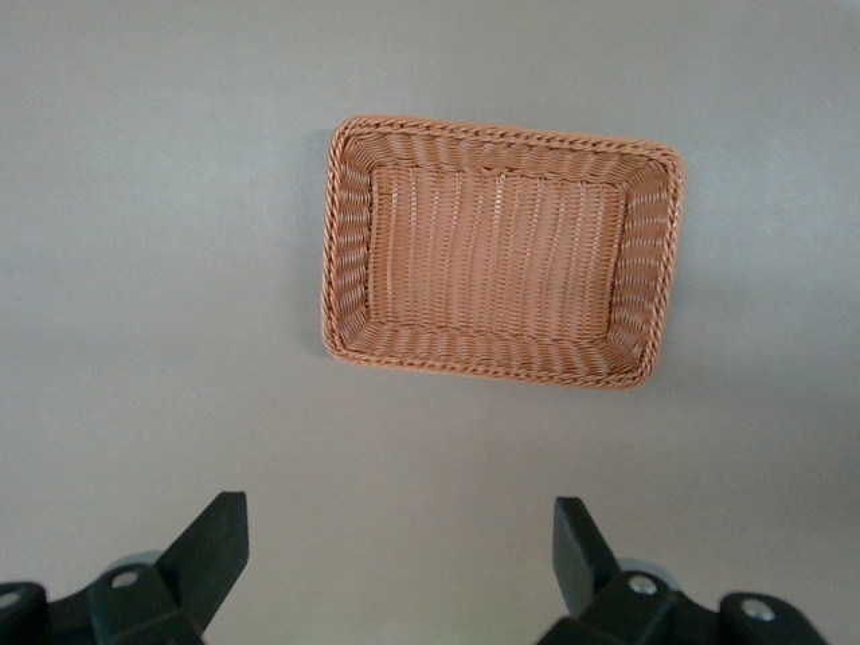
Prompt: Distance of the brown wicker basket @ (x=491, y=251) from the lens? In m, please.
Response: 0.571 m

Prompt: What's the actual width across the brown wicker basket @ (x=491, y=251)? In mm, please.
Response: 243 mm

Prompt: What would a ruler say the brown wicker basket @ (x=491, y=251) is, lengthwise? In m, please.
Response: 0.344 m

